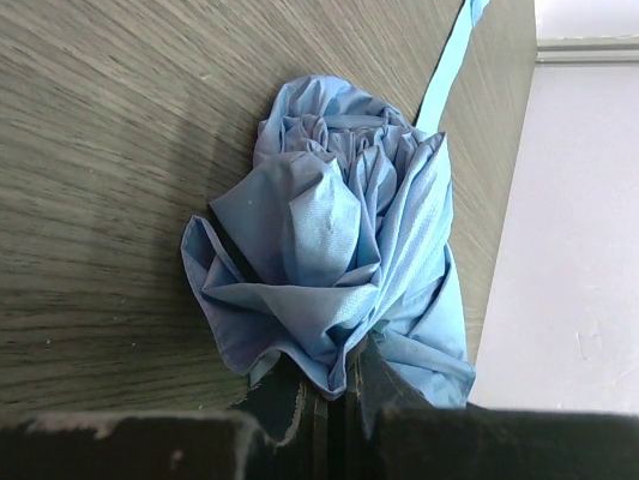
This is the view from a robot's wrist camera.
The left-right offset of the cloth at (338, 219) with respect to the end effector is 0.002 metres right.
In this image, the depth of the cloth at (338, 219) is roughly 0.108 metres.
